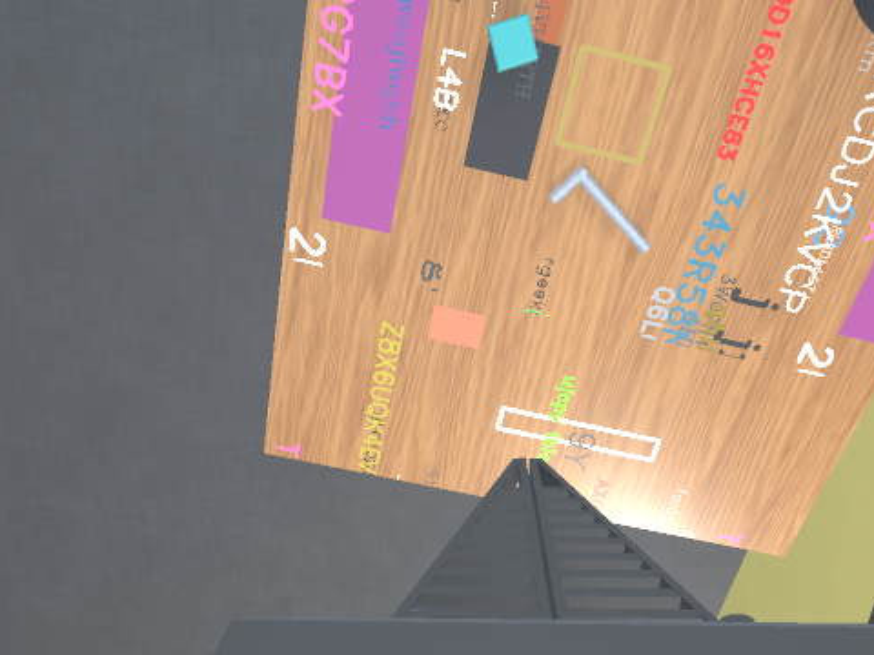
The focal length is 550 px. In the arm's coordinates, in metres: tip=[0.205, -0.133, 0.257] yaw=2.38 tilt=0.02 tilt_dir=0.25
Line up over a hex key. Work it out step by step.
Hex key: at (603, 202)
Spot straight below the gripper: (504, 238)
Offset right in the image ≈ 0.059 m
Offset up in the image ≈ 0.023 m
Image right, in the arm's axes = (cos(yaw), sin(yaw)) = (cos(2.38), sin(2.38)) = (-0.724, 0.690)
Image up, in the arm's axes = (-sin(yaw), cos(yaw)) = (-0.690, -0.724)
Move = offset right * image right + offset up * image up = 0.059 * (-0.724, 0.690) + 0.023 * (-0.690, -0.724) = (-0.059, 0.024) m
New position = tip + move = (0.205, -0.133) + (-0.059, 0.024) = (0.146, -0.109) m
Length of the move = sqrt((-0.059)^2 + 0.024^2) = 0.064 m
Lined up before the move (within 0.02 m)? 0.064 >= 0.02, so no
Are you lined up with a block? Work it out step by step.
Block: at (512, 42)
Spot straight below the gripper: (504, 238)
Offset right in the image ≈ 0.002 m
Offset up in the image ≈ 0.108 m
Image right, in the arm's axes = (cos(yaw), sin(yaw)) = (cos(2.38), sin(2.38)) = (-0.724, 0.690)
Image up, in the arm's axes = (-sin(yaw), cos(yaw)) = (-0.690, -0.724)
Move = offset right * image right + offset up * image up = 0.002 * (-0.724, 0.690) + 0.108 * (-0.690, -0.724) = (-0.076, -0.077) m
New position = tip + move = (0.205, -0.133) + (-0.076, -0.077) = (0.129, -0.210) m
Length of the move = sqrt((-0.076)^2 + (-0.077)^2) = 0.108 m
Lined up (within 0.02 m)? 0.108 >= 0.02, so no
